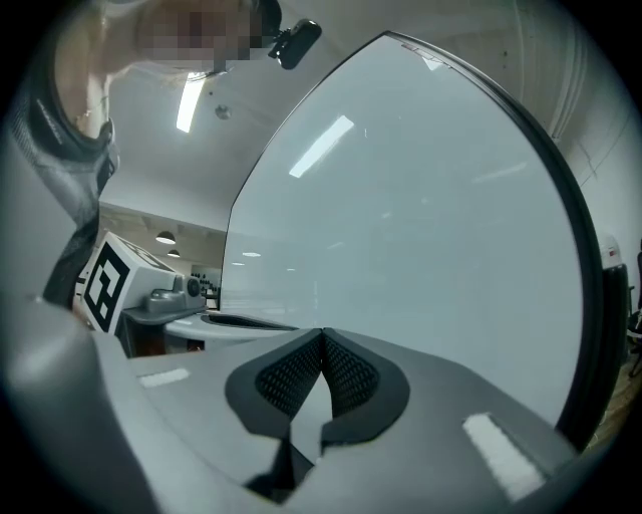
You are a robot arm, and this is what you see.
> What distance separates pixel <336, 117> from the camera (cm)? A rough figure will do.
Around 21 cm.
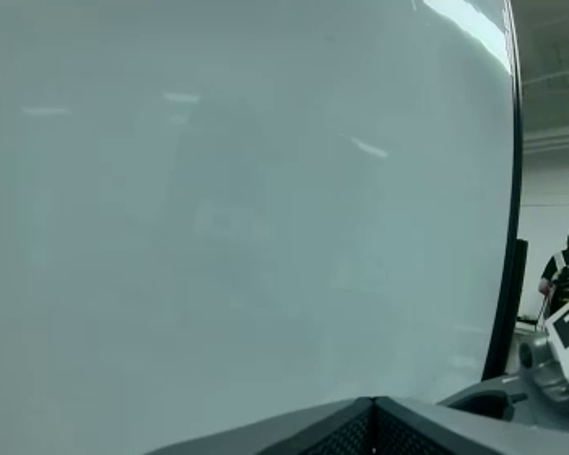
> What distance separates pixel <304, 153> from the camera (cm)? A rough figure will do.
Around 16 cm.
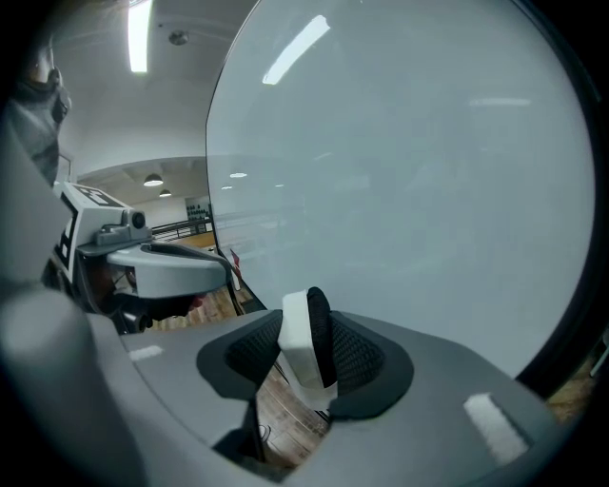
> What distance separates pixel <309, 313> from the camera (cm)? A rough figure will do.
Around 10 cm.
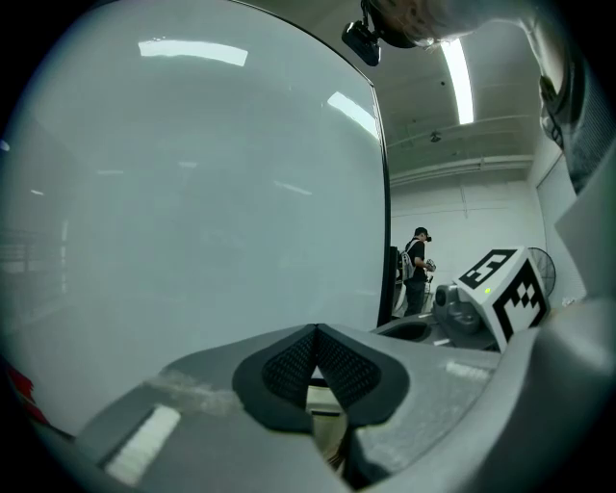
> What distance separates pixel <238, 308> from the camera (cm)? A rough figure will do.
Around 13 cm.
